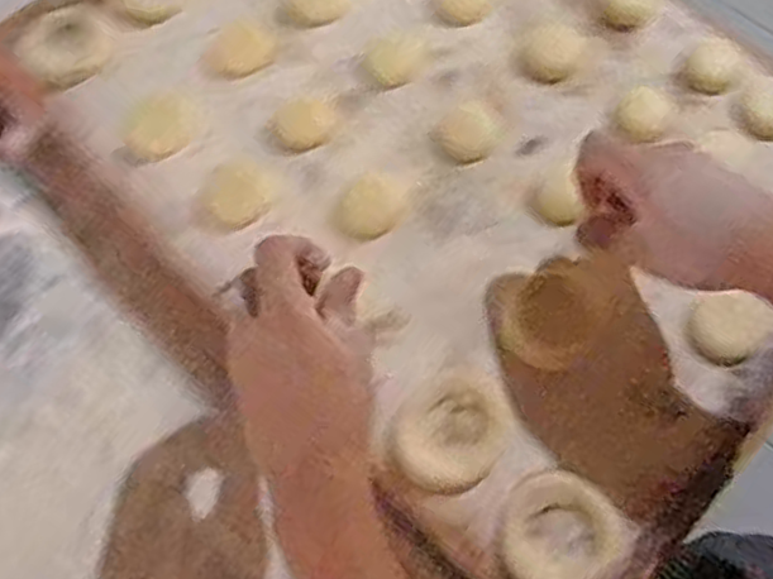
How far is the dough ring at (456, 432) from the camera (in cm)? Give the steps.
Opposite edges: (402, 474), (503, 394)
True size: about 7.8 cm
Apparent size = sqrt((503 - 402)^2 + (474 - 394)^2) = 129 px
Focal length: about 820 px
Depth = focal length * true size / apparent size = 820 * 7.8 / 129 = 49.6 cm
